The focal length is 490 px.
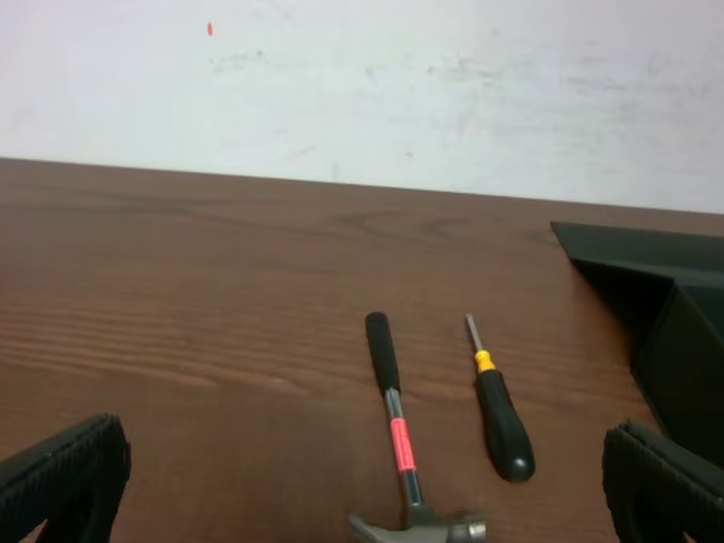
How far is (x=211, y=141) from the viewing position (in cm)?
59.2

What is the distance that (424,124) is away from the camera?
562 millimetres

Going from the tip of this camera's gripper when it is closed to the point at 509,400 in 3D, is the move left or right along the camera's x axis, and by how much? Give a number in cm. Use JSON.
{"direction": "right", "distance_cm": 9.2}

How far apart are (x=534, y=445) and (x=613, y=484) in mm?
221

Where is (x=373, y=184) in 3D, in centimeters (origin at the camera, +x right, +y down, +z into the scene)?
(1.4, -10.8, 61.0)

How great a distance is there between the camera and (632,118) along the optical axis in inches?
21.31

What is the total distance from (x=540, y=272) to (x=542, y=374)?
5.63 inches

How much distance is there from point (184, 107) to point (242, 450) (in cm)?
43.6

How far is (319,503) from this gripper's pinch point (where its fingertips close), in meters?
0.187

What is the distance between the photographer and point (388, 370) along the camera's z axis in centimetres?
33.1

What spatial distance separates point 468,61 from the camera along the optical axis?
0.522 meters

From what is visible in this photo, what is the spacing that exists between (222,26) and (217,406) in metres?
0.412

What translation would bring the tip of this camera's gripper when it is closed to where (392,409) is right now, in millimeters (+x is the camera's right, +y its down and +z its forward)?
(19, 51, 205)

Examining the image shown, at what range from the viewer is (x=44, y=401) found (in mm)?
307

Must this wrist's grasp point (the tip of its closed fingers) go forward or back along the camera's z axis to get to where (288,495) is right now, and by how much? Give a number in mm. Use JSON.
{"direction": "forward", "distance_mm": 166}

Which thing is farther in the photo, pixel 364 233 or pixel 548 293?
pixel 364 233

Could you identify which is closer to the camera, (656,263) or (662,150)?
(656,263)

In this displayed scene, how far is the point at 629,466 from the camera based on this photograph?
8.6 cm

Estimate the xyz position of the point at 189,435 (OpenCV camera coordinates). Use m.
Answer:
(-0.103, 0.097, 0.291)

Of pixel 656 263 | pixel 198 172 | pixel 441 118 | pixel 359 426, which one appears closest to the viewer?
pixel 359 426

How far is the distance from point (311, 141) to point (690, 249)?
0.435 m

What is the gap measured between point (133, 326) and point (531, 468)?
0.293 m

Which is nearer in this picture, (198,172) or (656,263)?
(656,263)

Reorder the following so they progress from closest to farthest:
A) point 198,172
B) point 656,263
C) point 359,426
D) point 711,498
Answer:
point 711,498, point 359,426, point 656,263, point 198,172

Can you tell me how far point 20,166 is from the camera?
2.042 feet

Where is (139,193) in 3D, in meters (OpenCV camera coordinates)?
(-0.258, -0.090, 0.571)

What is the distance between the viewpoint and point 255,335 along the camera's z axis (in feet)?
1.211
